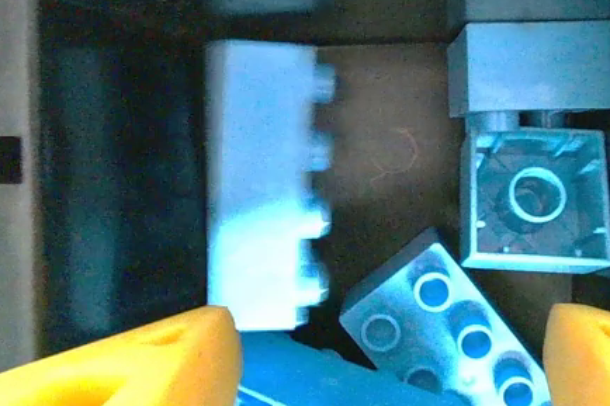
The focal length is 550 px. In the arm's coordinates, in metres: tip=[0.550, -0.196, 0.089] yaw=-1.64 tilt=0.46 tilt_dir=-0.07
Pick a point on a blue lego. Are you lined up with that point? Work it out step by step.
Blue lego: pixel (422, 321)
Going straight down, the gripper lands at: (389, 274)
Error right in the picture ≈ 0.008 m
Error up in the picture ≈ -0.011 m
Picture right, in the arm's axes = (cos(yaw), sin(yaw)) = (cos(-1.64), sin(-1.64)) = (-0.069, -0.998)
Picture up, in the arm's axes = (-sin(yaw), cos(yaw)) = (0.998, -0.069)
Move = error right × picture right + error up × picture up = 0.008 × (-0.069, -0.998) + (-0.011) × (0.998, -0.069) = (-0.012, -0.007) m
Target = tip + move = (0.550, -0.196) + (-0.012, -0.007) = (0.538, -0.203) m
Length of the move = √((-0.012)² + (-0.007)²) = 0.014 m
Lined up (within 0.02 m)? 0.014 < 0.02, so yes
